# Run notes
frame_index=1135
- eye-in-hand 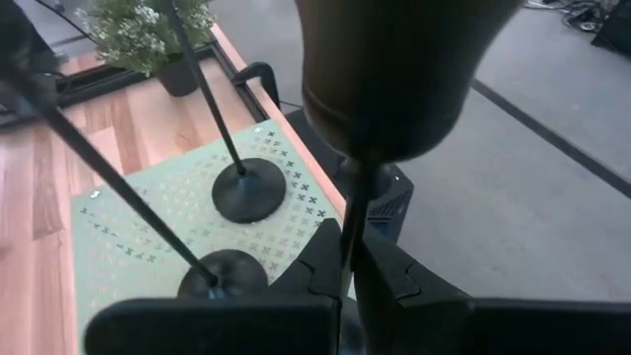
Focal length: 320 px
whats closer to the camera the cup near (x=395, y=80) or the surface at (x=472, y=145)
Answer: the cup near (x=395, y=80)
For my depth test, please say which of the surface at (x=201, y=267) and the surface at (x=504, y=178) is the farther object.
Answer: the surface at (x=504, y=178)
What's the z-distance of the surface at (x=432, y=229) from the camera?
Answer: roughly 1.237 metres
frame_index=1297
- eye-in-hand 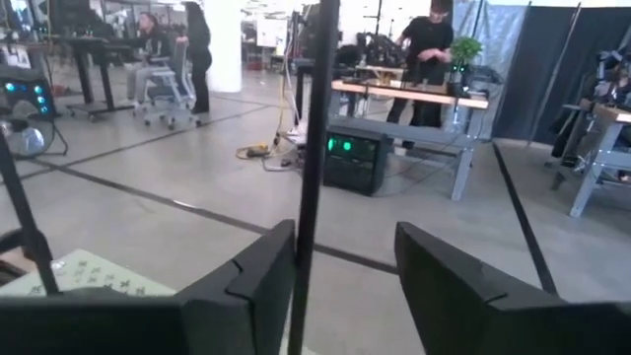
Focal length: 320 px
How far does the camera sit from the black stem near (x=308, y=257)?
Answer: roughly 0.099 metres
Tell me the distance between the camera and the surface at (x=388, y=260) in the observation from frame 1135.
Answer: roughly 0.075 metres
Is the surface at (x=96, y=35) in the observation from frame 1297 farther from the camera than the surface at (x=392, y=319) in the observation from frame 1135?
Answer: yes
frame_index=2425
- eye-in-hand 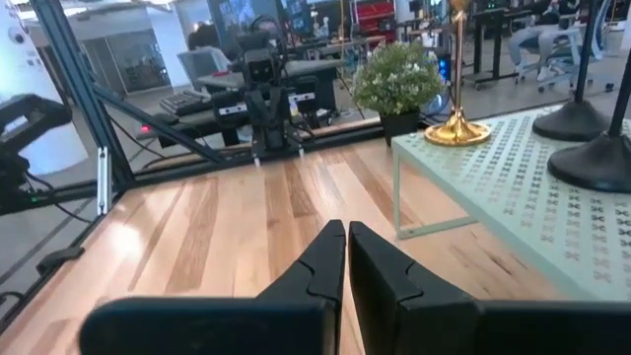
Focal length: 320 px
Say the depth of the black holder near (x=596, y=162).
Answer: roughly 0.219 metres
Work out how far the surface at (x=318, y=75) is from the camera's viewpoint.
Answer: roughly 1.164 metres
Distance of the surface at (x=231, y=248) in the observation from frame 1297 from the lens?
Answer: roughly 1.783 metres
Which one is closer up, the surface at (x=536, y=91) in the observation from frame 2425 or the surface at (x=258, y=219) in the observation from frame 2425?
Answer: the surface at (x=258, y=219) in the observation from frame 2425
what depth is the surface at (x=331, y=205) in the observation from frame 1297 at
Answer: roughly 2.270 metres
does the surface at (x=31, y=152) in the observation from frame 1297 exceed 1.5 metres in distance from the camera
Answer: yes
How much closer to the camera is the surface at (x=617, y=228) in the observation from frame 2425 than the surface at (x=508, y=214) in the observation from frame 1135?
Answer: 1.067 metres
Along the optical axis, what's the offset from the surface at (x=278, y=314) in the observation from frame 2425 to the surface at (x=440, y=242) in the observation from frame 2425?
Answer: roughly 0.359 metres
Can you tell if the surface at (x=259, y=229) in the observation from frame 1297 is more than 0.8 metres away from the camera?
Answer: yes
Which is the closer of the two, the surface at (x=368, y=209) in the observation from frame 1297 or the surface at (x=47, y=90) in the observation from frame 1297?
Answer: the surface at (x=368, y=209) in the observation from frame 1297
